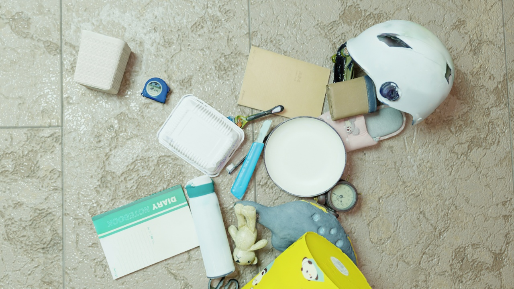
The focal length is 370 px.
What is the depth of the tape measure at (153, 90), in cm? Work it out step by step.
Opposite edges: (144, 84), (167, 93)
True size parallel to the image plane ≈ 5.7 cm
Size in the image = √((167 - 144)² + (93 - 84)²) = 25 px
Distance from the camera = focal length × true size / size in the image = 370 × 5.7 / 25 = 84.4 cm
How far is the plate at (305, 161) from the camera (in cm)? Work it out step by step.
Opposite edges: (263, 156), (346, 156)
True size parallel to the image plane ≈ 19.7 cm
Size in the image = 346 - 263 = 83 px
Distance from the camera = focal length × true size / size in the image = 370 × 19.7 / 83 = 87.8 cm
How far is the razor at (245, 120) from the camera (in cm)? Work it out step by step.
Opposite edges: (228, 119), (283, 106)
True size parallel to the image plane ≈ 13.6 cm
Size in the image = √((283 - 228)² + (119 - 106)²) = 57 px
Distance from the camera = focal length × true size / size in the image = 370 × 13.6 / 57 = 88.3 cm
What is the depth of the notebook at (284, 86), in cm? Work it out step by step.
Opposite edges: (243, 76), (325, 97)
True size parallel to the image plane ≈ 20.8 cm
Size in the image = √((325 - 243)² + (97 - 76)²) = 85 px
Distance from the camera = focal length × true size / size in the image = 370 × 20.8 / 85 = 90.5 cm
